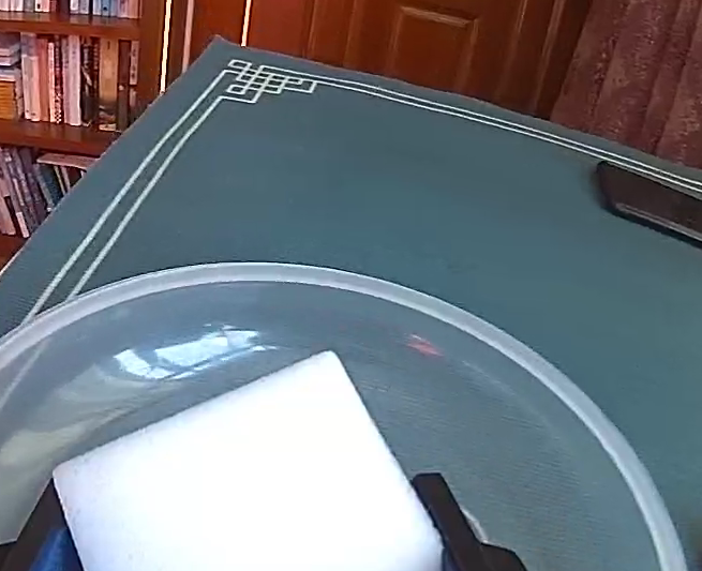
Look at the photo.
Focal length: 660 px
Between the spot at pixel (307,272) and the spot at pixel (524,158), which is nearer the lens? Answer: The spot at pixel (307,272)
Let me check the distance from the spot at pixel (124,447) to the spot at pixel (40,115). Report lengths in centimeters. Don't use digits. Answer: One hundred thirty-nine centimetres
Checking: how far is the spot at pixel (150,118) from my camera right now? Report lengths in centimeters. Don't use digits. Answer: Forty centimetres
